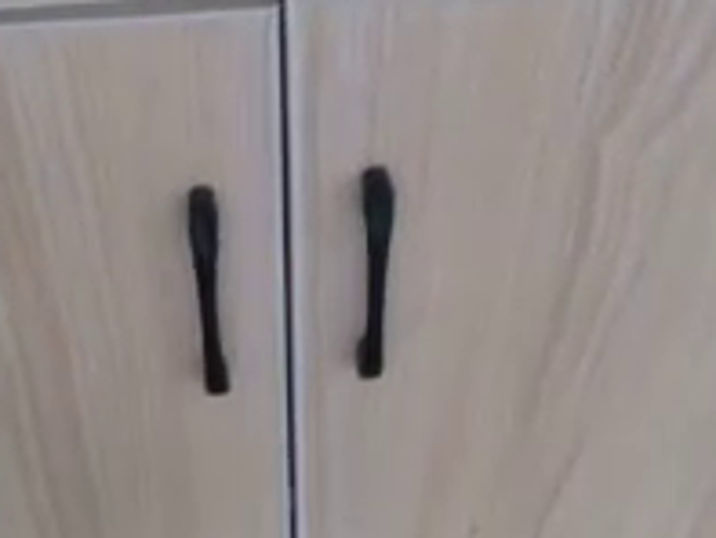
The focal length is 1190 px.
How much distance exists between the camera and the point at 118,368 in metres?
0.581

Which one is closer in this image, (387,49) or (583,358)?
(387,49)

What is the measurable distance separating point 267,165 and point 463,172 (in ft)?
0.271

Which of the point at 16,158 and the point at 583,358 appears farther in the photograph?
the point at 583,358

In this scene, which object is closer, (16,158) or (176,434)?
(16,158)

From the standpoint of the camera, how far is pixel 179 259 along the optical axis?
1.710 ft

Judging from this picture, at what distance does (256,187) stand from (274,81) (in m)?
0.057

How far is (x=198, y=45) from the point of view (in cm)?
43.2

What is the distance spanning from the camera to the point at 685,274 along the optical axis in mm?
579

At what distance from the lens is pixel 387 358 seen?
0.598 metres

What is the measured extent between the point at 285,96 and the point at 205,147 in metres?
0.040

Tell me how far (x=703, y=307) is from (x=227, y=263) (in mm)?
240

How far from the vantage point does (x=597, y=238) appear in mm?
548

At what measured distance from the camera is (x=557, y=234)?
54.2cm

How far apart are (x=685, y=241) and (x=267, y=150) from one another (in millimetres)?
207

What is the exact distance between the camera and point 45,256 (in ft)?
1.672

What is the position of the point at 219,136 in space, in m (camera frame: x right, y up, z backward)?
(-0.055, 0.052, -0.468)

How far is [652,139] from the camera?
50.5 cm

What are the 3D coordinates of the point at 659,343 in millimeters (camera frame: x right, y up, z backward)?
(153, -39, -620)

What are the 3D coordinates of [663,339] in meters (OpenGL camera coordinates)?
(0.154, -0.037, -0.618)

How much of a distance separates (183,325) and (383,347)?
0.100m
